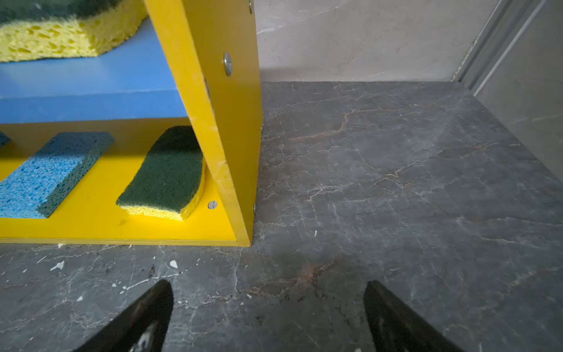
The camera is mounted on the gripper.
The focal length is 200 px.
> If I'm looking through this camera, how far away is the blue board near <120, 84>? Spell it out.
nine centimetres
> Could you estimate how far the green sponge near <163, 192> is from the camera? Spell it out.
nineteen centimetres
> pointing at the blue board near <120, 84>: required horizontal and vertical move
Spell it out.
left six centimetres / up eight centimetres
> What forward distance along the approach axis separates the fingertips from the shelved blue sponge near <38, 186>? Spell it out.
thirteen centimetres
